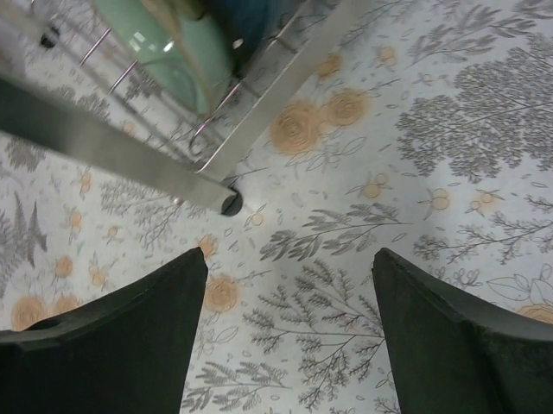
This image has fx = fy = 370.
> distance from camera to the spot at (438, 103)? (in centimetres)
About 26.5 centimetres from the camera.
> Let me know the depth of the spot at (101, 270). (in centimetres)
I'd say 32.4 centimetres.
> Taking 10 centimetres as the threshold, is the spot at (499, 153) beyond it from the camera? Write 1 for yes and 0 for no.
1
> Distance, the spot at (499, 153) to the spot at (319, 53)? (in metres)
Best guess: 0.140 metres.
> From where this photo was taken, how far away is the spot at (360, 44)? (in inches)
It's roughly 11.3 inches from the lens.
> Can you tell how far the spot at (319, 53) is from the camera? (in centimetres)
Approximately 23.1 centimetres.
